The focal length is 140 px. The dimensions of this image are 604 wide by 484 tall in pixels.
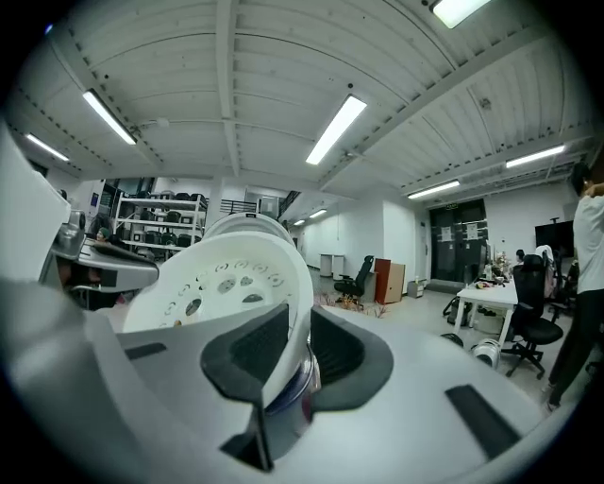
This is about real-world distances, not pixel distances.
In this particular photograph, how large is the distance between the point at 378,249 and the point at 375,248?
0.378ft

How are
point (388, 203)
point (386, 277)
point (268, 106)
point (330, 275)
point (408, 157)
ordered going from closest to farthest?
point (268, 106)
point (408, 157)
point (386, 277)
point (388, 203)
point (330, 275)

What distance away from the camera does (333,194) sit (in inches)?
142.96

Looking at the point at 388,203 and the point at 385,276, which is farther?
the point at 388,203

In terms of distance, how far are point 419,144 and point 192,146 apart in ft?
12.89

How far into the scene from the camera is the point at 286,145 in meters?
2.17

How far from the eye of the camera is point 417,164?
2144 mm

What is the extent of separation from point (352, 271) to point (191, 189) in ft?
20.34

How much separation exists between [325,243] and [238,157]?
3873 mm

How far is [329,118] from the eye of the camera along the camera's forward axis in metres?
1.56

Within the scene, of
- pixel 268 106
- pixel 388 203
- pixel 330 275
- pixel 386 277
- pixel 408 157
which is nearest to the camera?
pixel 268 106

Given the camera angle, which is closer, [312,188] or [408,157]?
[408,157]

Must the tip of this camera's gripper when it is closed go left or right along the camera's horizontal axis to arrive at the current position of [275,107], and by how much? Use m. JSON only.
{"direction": "left", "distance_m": 0.323}

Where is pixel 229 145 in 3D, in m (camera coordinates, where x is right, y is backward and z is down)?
(-1.144, -1.910, -1.457)

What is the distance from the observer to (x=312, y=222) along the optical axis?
6052mm

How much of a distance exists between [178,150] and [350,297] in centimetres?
457.4

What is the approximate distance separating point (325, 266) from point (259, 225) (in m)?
4.42

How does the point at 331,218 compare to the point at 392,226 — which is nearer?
the point at 392,226

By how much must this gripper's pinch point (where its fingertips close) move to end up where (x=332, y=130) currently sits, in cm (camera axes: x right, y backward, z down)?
(35.4, -124.2, -121.9)

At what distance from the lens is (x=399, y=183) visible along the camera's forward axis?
3019 millimetres

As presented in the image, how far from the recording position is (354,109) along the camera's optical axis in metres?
1.03

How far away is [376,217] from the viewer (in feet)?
10.48

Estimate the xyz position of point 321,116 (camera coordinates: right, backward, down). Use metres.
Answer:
(0.264, -1.543, -1.574)

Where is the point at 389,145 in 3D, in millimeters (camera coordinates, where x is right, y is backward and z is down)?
(1434, -1868, -1484)

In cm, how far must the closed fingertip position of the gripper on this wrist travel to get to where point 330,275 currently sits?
463.5

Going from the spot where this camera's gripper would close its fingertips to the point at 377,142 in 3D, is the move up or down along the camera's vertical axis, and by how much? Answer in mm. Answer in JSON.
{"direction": "up", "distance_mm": 1378}

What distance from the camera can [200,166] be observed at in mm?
2640
